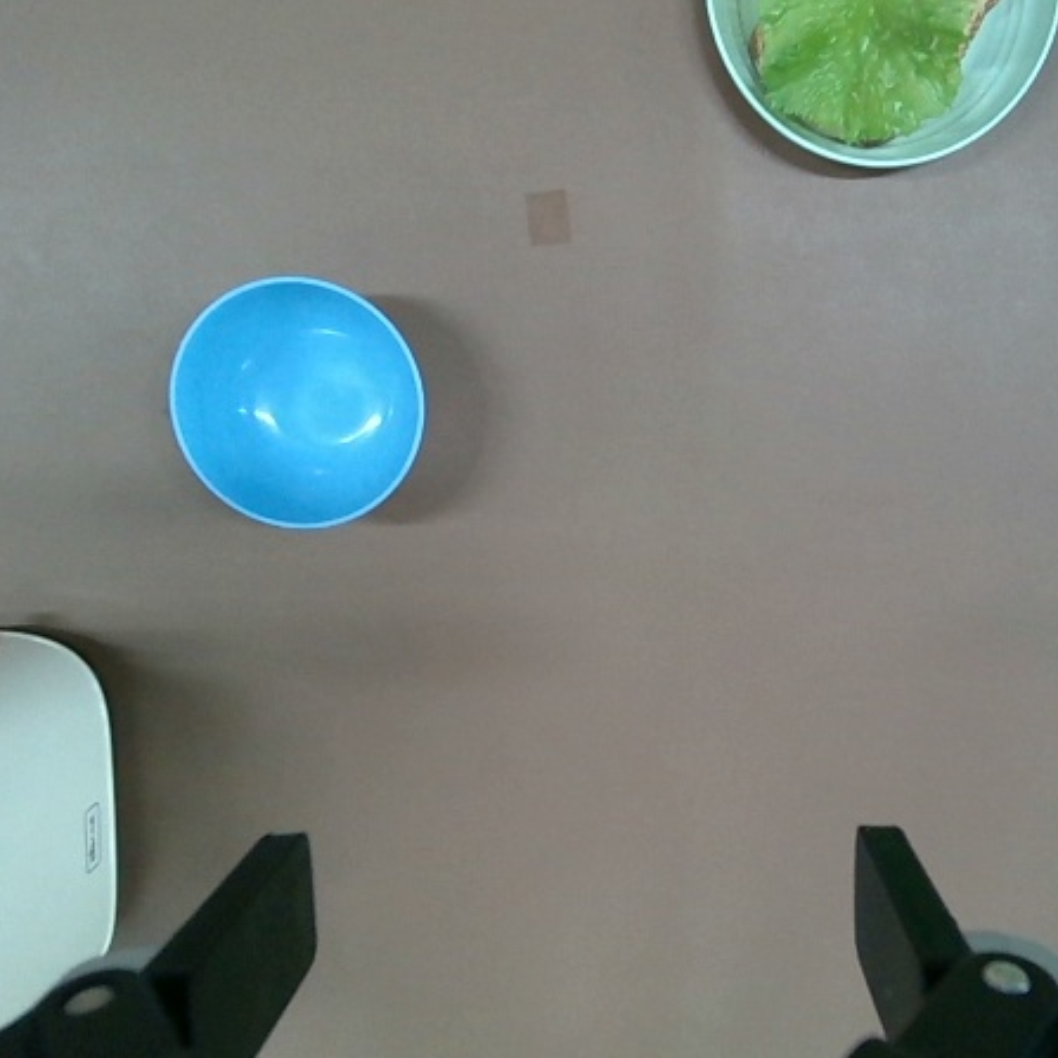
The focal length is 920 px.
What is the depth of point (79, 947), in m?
0.530
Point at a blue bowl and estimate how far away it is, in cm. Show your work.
Pixel: (294, 382)
Edges: (171, 402), (424, 402)
Size in the image = 424 - 171 = 253 px
Physical size ≈ 13.3 cm
Depth = focal length * physical size / size in the image = 920 * 13.3 / 253 = 48.4 cm
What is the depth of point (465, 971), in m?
0.606
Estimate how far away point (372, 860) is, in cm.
59.0
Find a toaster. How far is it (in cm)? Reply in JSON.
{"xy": [1, 843], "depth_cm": 46.0}
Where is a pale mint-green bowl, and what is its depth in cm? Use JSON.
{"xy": [1004, 57], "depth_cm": 51.6}
